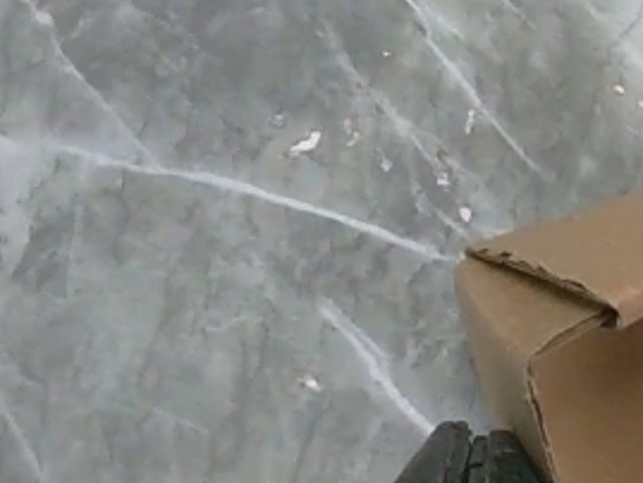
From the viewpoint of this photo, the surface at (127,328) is 18.4 centimeters away.
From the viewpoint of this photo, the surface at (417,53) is 18.3 centimeters away.
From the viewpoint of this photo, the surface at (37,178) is 18.2 centimeters away.
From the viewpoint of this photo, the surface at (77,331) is 18.4 centimeters away.
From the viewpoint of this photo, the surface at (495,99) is 18.3 centimeters away.
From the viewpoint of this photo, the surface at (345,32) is 18.2 centimeters away.
